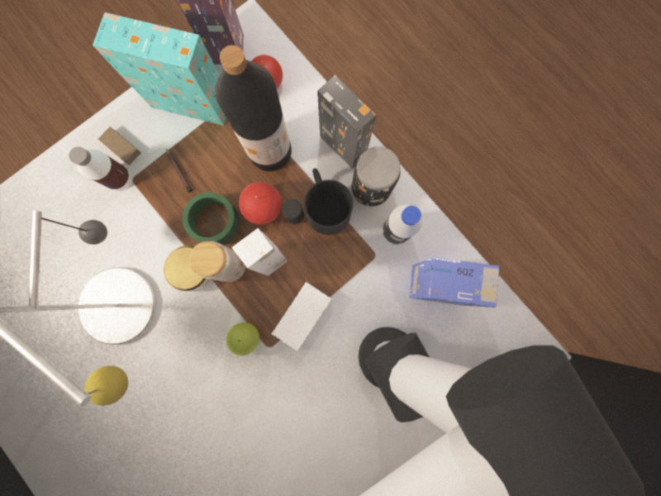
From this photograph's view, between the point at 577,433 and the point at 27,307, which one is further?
the point at 27,307

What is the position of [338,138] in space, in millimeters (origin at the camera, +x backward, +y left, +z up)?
(-714, -14, 201)

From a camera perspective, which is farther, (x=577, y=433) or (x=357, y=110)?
(x=357, y=110)

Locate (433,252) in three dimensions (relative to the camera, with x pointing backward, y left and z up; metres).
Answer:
(-0.767, -0.203, -0.009)

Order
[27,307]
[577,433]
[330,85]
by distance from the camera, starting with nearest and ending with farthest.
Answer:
[577,433] → [27,307] → [330,85]

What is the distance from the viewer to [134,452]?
71.9 cm

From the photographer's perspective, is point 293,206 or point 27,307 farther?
point 293,206

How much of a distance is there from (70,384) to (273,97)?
435 mm

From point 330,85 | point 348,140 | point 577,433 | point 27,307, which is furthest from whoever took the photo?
point 348,140

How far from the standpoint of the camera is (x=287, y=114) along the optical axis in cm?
80.3

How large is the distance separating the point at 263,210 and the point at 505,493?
563 millimetres

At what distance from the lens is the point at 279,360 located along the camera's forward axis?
0.74 meters

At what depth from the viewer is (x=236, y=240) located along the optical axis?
0.77 m

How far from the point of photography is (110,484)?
0.71 meters

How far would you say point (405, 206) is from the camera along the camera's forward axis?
658mm

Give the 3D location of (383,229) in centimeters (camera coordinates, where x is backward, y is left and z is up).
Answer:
(-74.1, -10.1, 3.5)

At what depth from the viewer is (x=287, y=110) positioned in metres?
0.81

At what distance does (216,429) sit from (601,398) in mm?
647

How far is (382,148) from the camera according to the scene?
2.181 feet

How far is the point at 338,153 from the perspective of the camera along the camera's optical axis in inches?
30.82

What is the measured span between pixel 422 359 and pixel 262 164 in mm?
474

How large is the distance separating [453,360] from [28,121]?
2085mm

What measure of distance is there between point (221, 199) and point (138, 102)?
29.6cm
